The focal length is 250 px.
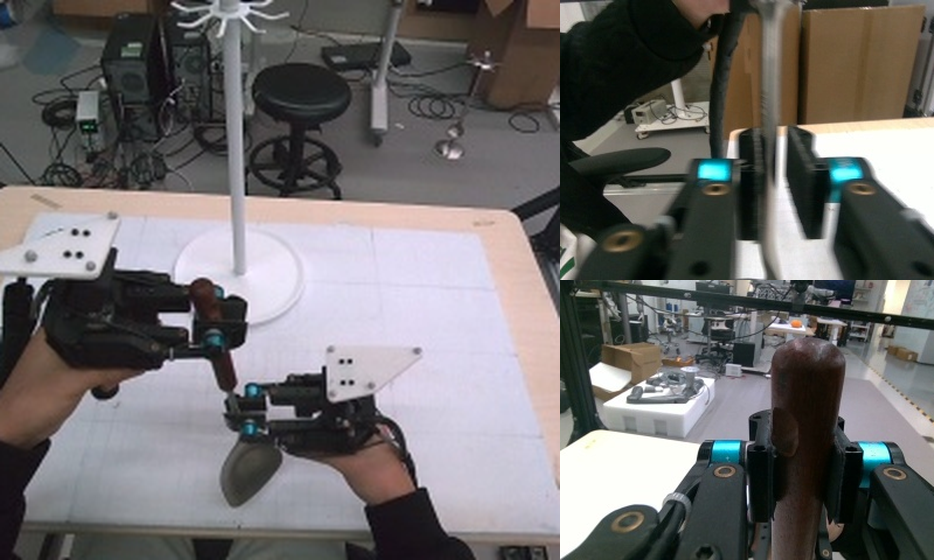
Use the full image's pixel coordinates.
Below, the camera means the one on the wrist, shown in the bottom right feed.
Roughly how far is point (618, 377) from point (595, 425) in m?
1.26

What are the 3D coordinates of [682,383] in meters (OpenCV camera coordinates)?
(-0.585, -0.337, 2.381)

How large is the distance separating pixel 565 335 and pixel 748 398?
1841mm

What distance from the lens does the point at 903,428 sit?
8.272ft

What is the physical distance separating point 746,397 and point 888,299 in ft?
14.36

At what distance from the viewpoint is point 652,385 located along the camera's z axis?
2275 mm

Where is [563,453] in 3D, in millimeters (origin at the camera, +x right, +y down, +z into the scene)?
(-437, 80, 647)

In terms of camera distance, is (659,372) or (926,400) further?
(926,400)

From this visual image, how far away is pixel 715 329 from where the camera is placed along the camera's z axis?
4.23m

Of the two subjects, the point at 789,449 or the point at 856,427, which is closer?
the point at 789,449

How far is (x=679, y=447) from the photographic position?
0.70 m

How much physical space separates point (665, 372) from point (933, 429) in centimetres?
290.0

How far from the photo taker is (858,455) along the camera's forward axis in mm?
73

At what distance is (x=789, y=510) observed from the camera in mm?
91

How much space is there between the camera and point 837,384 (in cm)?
7.3

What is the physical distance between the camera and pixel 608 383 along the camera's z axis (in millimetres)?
2368

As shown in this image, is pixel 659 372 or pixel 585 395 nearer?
pixel 585 395
